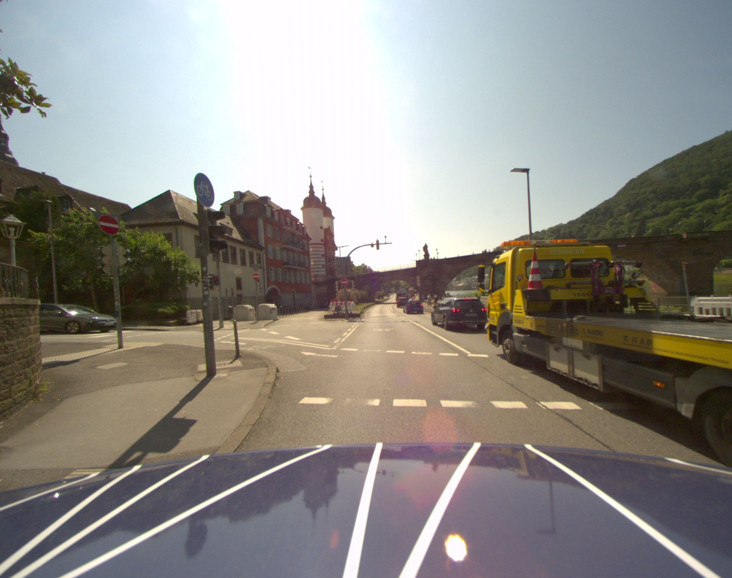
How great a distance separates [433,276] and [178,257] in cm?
5126

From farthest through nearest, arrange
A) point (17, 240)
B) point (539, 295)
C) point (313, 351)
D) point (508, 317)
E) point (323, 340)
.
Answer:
point (17, 240) > point (323, 340) > point (313, 351) > point (508, 317) > point (539, 295)

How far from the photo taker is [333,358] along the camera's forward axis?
789cm

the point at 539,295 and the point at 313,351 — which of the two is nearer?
the point at 539,295

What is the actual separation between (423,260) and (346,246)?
1552 inches

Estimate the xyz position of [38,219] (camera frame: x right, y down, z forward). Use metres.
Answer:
(-22.69, -4.81, 21.50)

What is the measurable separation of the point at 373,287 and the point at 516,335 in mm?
63929

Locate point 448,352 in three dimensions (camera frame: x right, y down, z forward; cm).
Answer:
(239, 183, 811)

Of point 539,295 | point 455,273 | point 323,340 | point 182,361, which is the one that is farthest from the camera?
point 455,273

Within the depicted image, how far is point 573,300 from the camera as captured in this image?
4.98 m

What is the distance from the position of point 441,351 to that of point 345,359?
9.32 ft

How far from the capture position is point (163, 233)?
1149 inches

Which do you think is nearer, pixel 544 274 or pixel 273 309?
pixel 544 274

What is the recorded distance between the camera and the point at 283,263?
53.0 meters

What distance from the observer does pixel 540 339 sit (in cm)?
465

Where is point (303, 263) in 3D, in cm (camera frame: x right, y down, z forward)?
(-1314, -536, 6247)

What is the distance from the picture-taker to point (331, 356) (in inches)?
320

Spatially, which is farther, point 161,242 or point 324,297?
point 324,297

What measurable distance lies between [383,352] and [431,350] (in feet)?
4.83

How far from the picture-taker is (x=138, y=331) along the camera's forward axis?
16962mm

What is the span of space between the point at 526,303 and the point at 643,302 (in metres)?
1.88

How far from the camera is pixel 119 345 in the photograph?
35.2ft

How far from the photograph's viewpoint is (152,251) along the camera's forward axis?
22.6m
